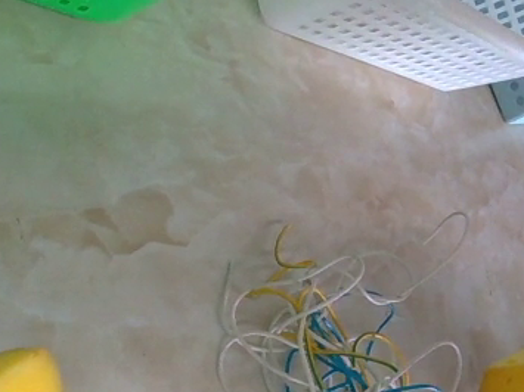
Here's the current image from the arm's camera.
Input: To slide the white basket seen at [476, 21] away from the centre of the photo, which side of it should you push on, left or right?
A: right B: left
Output: B
Input: In a horizontally flipped, selfie-style version of this photo, is the white basket seen at [476, 21] on the right or left?
A: left B: right
Output: A
